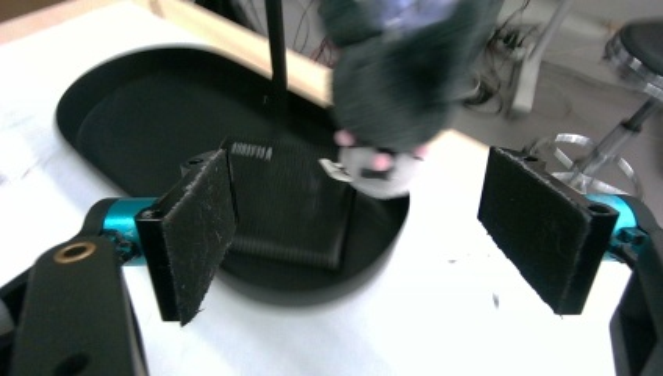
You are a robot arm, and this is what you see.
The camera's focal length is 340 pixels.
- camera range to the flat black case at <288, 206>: 23.7 centimeters
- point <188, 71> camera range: 33.7 centimeters
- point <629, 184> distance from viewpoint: 117.3 centimeters
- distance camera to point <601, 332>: 21.2 centimeters
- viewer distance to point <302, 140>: 29.1 centimeters
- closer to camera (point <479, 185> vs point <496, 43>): point <479, 185>
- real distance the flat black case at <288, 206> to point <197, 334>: 9.6 centimeters
